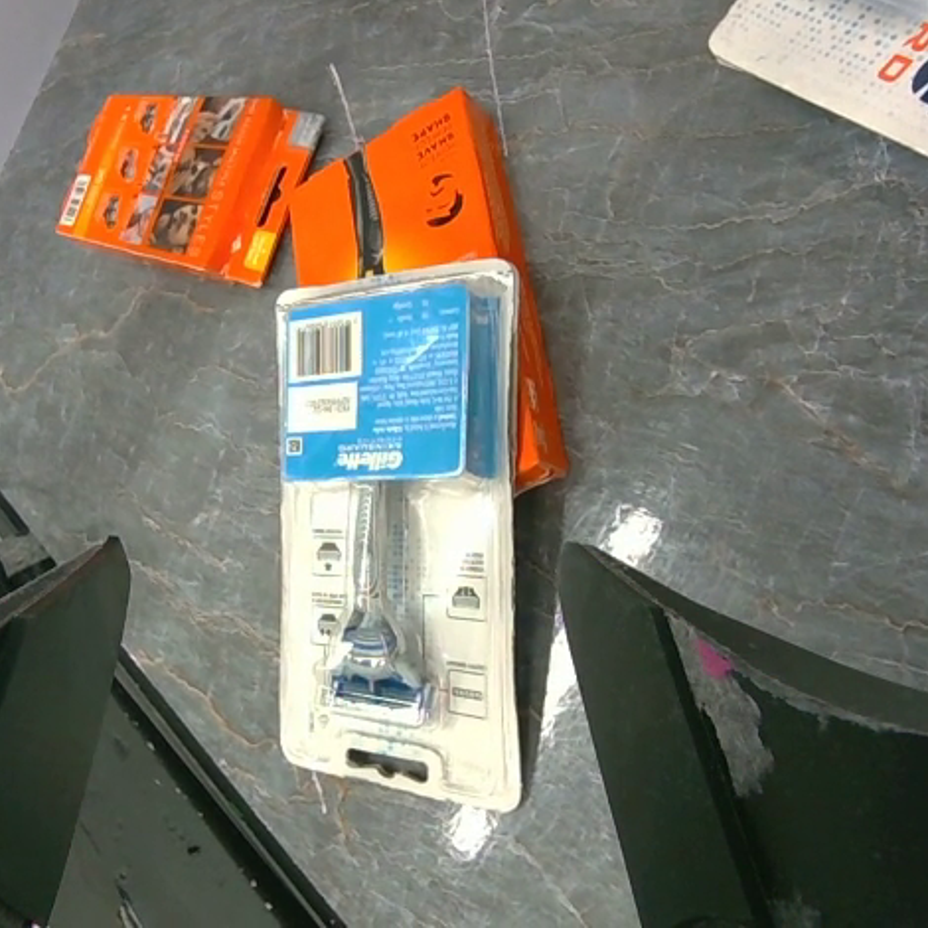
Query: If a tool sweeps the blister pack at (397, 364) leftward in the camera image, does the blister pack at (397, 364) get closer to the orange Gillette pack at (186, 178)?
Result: Yes
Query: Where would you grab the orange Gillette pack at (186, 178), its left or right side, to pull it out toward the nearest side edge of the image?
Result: Left
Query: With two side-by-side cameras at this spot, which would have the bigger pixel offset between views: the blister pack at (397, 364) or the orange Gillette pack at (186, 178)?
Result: The blister pack
